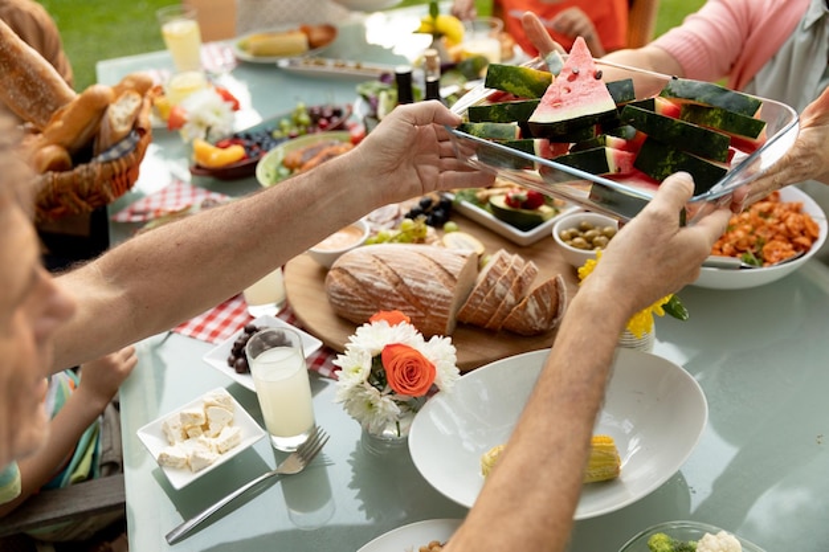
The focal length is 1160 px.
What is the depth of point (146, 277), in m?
1.19
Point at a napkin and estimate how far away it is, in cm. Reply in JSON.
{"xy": [237, 321], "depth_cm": 140.4}
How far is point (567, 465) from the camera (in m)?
0.89
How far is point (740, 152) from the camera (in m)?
1.06
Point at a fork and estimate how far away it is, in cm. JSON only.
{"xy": [281, 469], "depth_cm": 116.8}
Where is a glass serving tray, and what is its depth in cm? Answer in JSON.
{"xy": [620, 188], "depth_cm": 102.0}
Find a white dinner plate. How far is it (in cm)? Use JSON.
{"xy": [627, 414], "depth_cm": 116.1}
